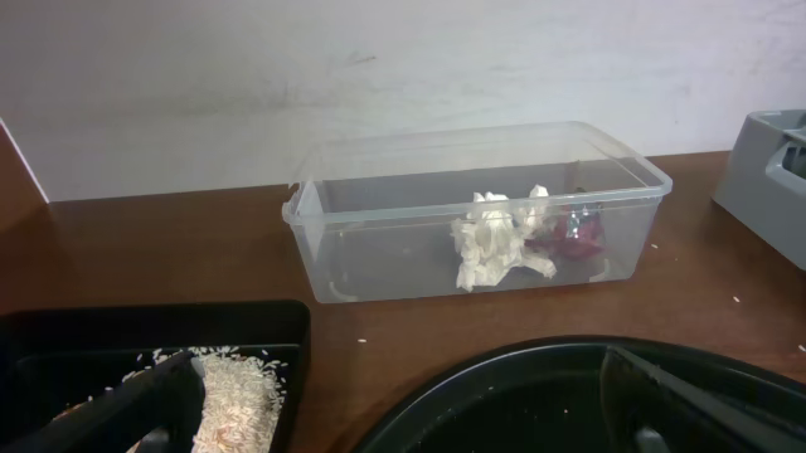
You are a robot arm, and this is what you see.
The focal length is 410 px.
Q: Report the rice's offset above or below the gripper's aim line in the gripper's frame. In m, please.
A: 0.154m down
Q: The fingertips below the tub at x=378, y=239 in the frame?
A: Yes
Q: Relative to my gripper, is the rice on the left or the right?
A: Left
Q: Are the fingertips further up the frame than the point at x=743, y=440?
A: Yes
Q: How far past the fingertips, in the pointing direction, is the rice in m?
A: 0.133m
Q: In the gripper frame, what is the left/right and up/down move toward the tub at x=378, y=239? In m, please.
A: 0.020m left, 0.078m down
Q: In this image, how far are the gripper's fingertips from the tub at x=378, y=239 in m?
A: 0.230m
